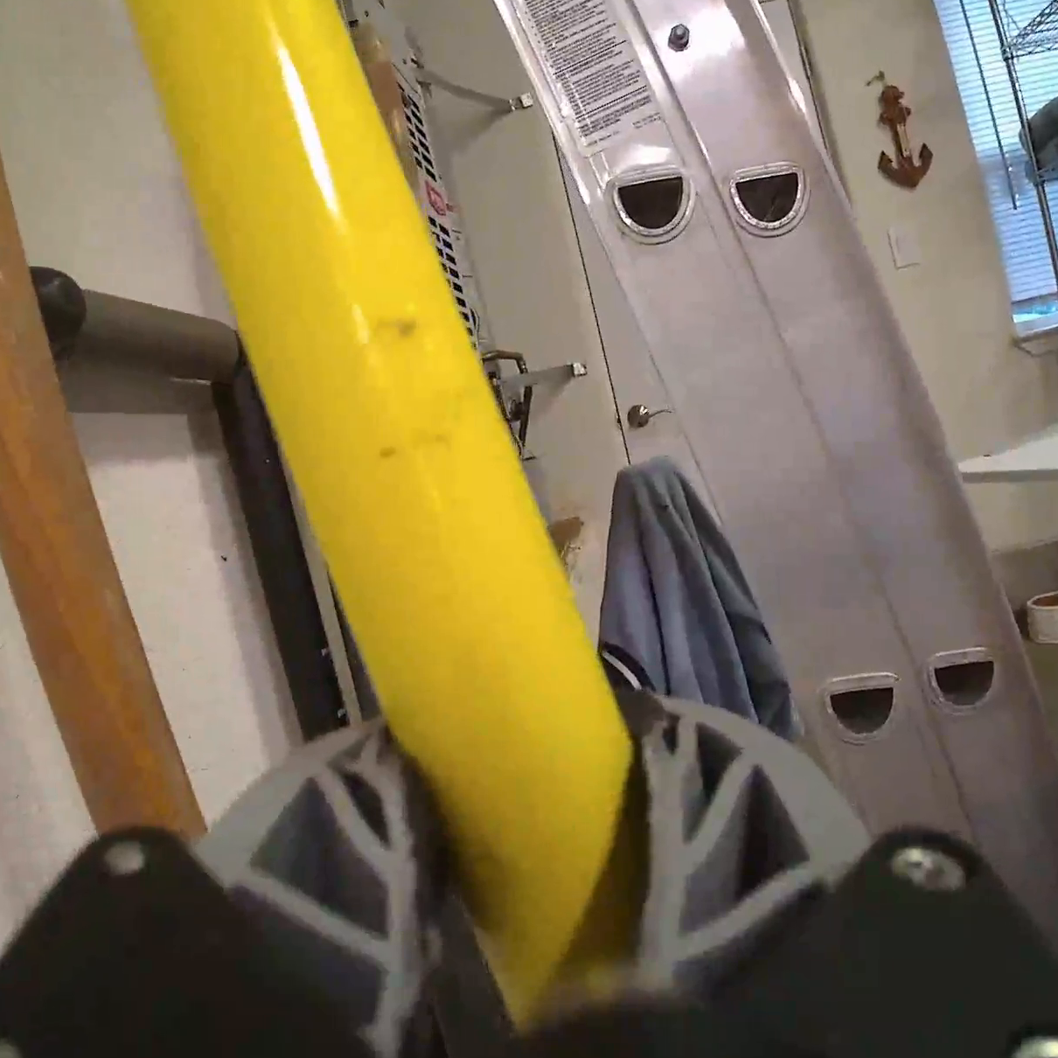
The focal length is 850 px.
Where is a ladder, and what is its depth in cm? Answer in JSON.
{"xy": [697, 165], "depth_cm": 45.0}
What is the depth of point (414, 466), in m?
0.094
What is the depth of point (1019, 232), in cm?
262.9
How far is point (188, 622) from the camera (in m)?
0.446
